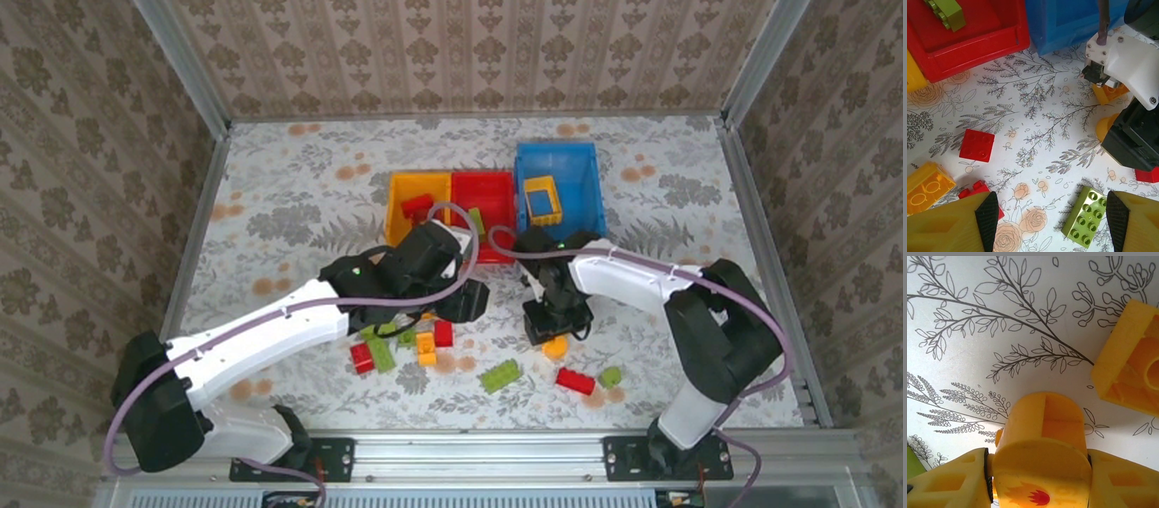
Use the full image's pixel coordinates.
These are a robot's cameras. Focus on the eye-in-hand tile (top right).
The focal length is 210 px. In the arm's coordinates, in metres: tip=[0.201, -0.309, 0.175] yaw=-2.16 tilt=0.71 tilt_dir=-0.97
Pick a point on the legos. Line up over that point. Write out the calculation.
Legos: pixel (976, 145)
Spot straight below the gripper: (1010, 180)
Error right in the image ≈ -0.041 m
Error up in the image ≈ 0.039 m
Image right, in the arm's axes = (cos(yaw), sin(yaw)) = (cos(-2.16), sin(-2.16)) = (-0.556, -0.831)
Image up, in the arm's axes = (-sin(yaw), cos(yaw)) = (0.831, -0.556)
Move = error right × image right + error up × image up = -0.041 × (-0.556, -0.831) + 0.039 × (0.831, -0.556) = (0.055, 0.012) m
Goal = tip + move = (0.201, -0.309) + (0.055, 0.012) = (0.256, -0.297) m
Length of the move = √(0.055² + 0.012²) = 0.056 m
Lined up before the move (within 0.02 m)? 0.056 ≥ 0.02, so no
